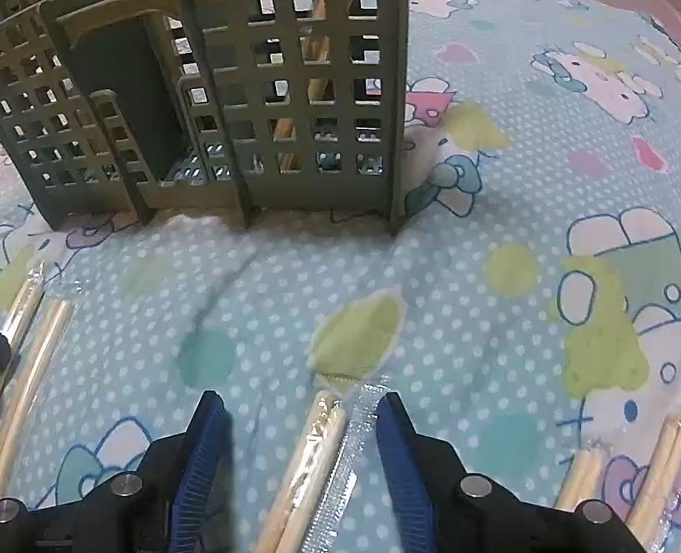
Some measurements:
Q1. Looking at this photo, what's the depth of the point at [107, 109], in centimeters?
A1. 13.2

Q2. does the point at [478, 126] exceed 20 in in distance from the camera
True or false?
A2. false

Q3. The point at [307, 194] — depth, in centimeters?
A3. 15.8

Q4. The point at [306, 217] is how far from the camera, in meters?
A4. 0.164

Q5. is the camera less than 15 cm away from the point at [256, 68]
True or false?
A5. true

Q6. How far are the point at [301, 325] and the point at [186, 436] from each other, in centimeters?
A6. 5.5

